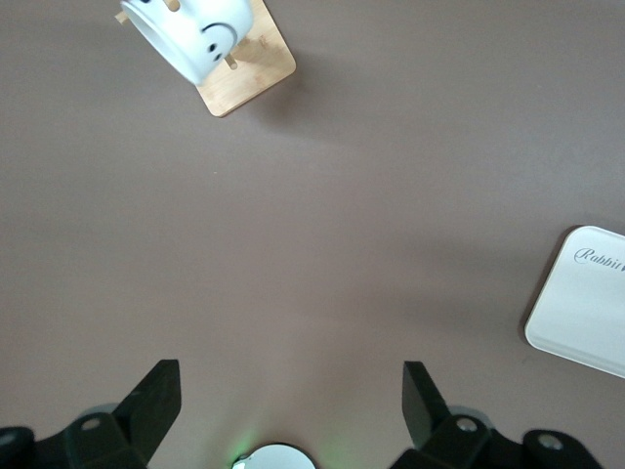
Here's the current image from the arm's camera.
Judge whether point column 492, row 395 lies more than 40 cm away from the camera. Yes.
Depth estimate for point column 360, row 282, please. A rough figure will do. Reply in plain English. The range from the camera to point column 360, row 282 is 65 cm.
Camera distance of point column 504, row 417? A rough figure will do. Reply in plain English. Point column 504, row 417 has a depth from the camera of 67 cm.
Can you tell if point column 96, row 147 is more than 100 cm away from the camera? No.
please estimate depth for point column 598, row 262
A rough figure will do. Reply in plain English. Relative to the camera, point column 598, row 262 sits at a depth of 61 cm.
